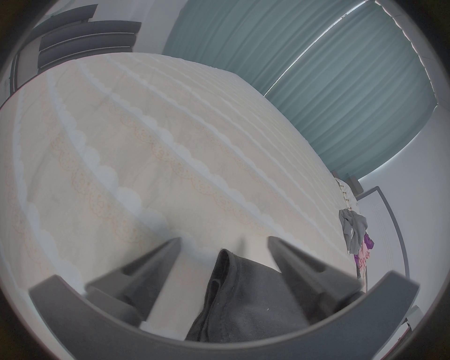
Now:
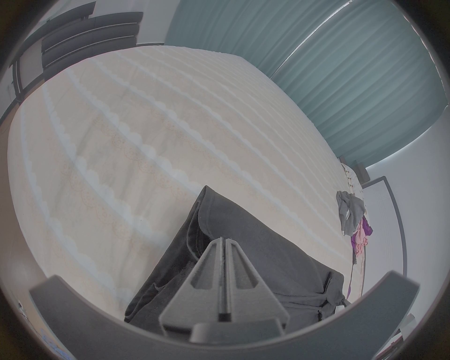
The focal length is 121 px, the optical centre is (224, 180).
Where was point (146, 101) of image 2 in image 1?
[130, 115]
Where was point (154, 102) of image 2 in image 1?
[140, 117]
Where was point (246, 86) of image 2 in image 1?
[248, 104]
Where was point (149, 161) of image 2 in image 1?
[130, 219]
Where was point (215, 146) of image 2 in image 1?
[228, 184]
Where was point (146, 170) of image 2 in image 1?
[127, 238]
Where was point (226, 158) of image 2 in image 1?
[243, 200]
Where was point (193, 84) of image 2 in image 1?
[193, 97]
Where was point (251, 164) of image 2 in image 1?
[270, 203]
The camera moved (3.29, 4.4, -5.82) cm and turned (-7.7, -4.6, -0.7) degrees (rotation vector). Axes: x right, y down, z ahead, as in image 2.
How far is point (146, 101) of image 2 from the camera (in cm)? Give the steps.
Match in image 1: (130, 115)
Lens distortion: too large to triangulate
Depth by eye ≈ 17.3 cm
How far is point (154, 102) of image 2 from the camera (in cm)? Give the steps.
Match in image 1: (140, 117)
Lens distortion: too large to triangulate
Depth by eye ≈ 18.0 cm
